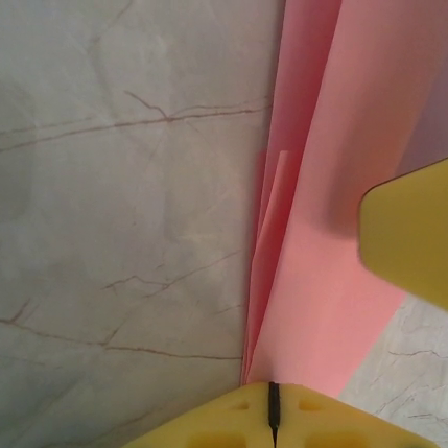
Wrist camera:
Operator: Lateral offset, tool tip to the pink sheet at column 387, row 84 in m? No need to be exact. Use a full sentence.
Robot: The sideways correction needed to align the end effector with the pink sheet at column 387, row 84 is 0.03 m right.
Operator: I'd like the distance from the camera to the pink sheet at column 387, row 84. Measure in m. No need to be exact. Use a full sentence.
Robot: The picture puts the pink sheet at column 387, row 84 at a depth of 0.10 m.
